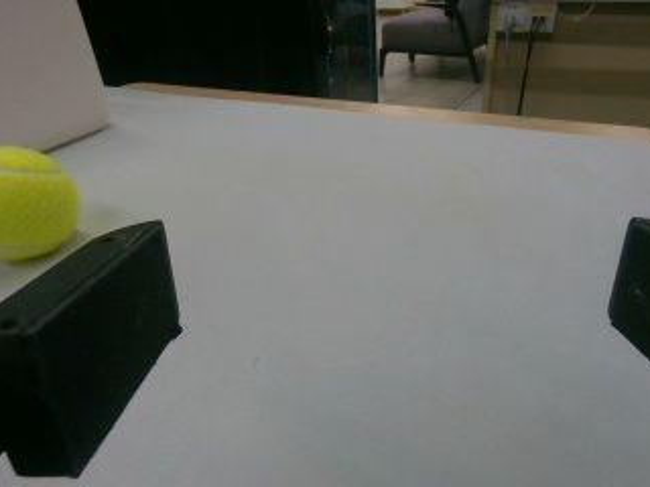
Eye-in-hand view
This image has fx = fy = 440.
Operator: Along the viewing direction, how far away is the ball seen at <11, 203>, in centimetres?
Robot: Around 26 centimetres
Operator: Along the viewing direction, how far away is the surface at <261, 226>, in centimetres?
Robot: Around 30 centimetres
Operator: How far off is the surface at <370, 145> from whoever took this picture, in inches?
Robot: Around 16 inches
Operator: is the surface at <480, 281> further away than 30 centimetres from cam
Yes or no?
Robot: No
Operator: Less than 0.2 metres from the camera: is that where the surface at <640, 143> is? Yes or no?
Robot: No
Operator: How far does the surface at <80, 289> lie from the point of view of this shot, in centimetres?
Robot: Around 7 centimetres
